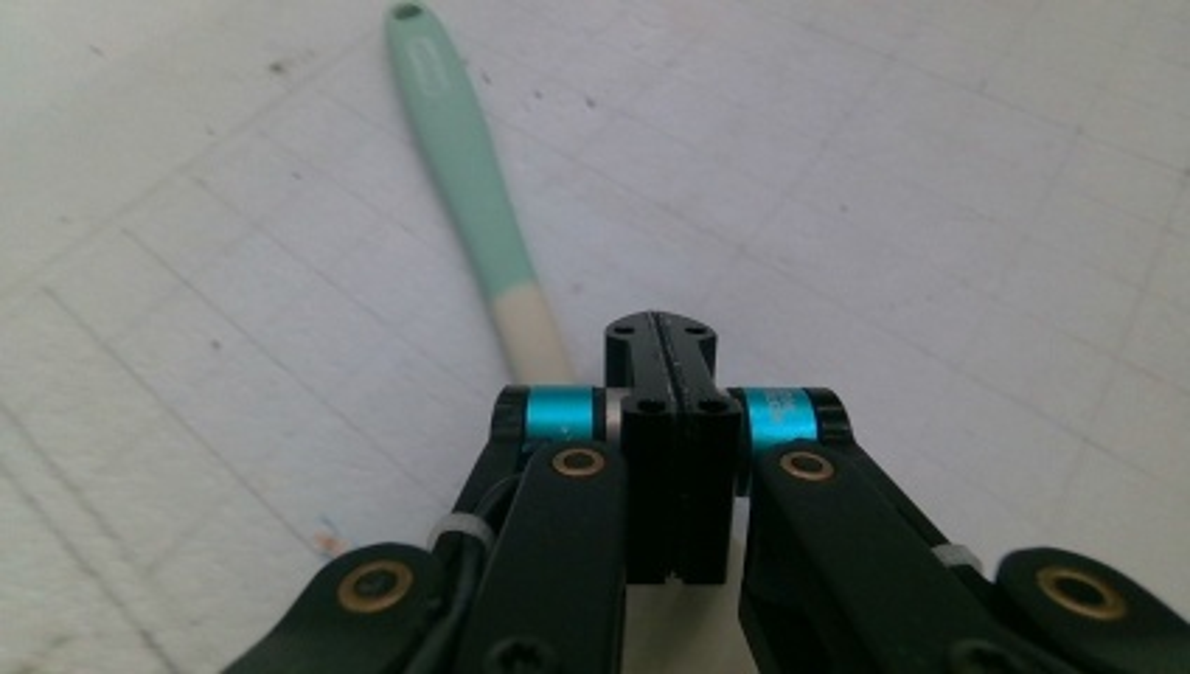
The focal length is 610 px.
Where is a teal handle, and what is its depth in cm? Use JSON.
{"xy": [439, 99], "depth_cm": 16.0}
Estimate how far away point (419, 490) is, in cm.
11.0
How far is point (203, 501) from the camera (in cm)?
11.0
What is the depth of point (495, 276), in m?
0.132
